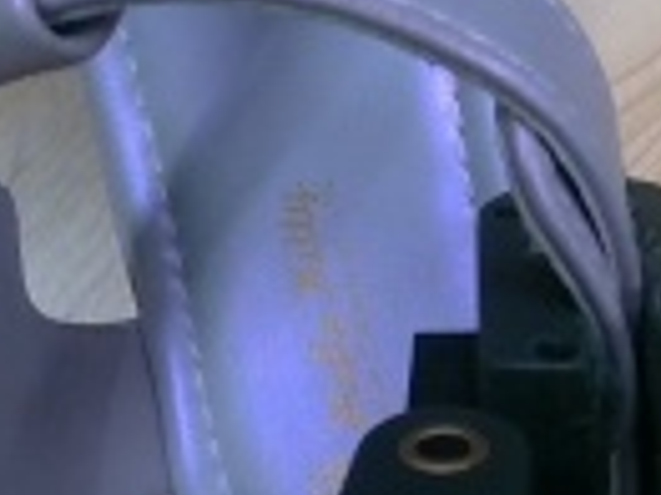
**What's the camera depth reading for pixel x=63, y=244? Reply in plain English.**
I'd say 16.1 centimeters.

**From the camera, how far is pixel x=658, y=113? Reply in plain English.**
I'd estimate 17.0 centimeters.

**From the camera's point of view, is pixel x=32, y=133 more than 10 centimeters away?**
Yes

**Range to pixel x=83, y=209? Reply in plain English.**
That's 16.2 centimeters.

